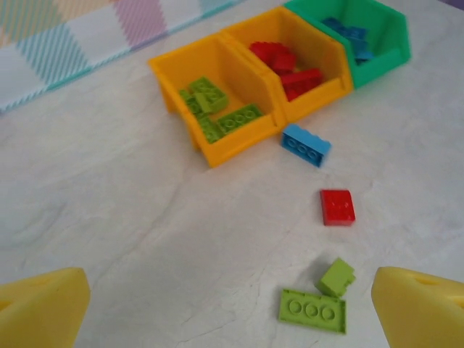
<question>If you rotated this photo by 180 degrees, would the lime green lego near 307,309 be the lower of the two, compared with the red lego near 336,201?
A. no
B. yes</question>
<answer>A.</answer>
<question>Going by the picture, should the lime green lego near 307,309 be shifted left or right to make it less off-centre?
A. left
B. right</question>
<answer>A.</answer>
<question>Which half of the photo, left or right, would you crop off to get rid of the red lego near 336,201?
A. left
B. right</question>
<answer>B.</answer>
